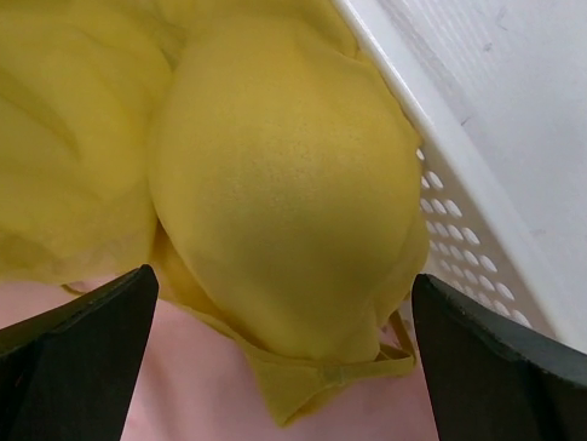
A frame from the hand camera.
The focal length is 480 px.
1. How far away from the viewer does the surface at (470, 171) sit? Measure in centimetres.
about 14.0 centimetres
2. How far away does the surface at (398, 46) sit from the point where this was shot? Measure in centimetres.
about 13.8 centimetres
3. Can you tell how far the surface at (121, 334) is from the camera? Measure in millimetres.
about 123 millimetres
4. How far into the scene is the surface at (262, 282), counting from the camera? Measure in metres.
about 0.164 metres
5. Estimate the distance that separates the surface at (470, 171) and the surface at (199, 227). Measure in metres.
about 0.091 metres
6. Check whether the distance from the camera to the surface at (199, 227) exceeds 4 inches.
yes
